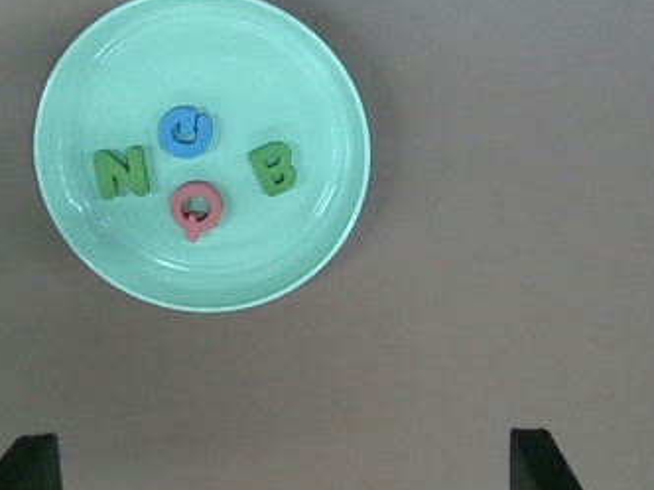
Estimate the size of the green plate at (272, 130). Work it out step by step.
Actual span: about 19.7 cm
Opposite edges: (51, 74), (352, 225)
Apparent span = sqrt((352 - 51)^2 + (225 - 74)^2) = 337 px
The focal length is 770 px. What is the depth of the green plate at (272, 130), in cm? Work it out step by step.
Distance = focal length * actual span / apparent span = 770 * 19.7 / 337 = 45.0 cm
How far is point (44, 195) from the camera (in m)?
0.451
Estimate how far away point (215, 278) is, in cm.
48.6
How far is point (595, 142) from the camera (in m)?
0.482
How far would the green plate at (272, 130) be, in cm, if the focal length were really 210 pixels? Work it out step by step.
Distance = focal length * actual span / apparent span = 210 * 19.7 / 337 = 12.3 cm
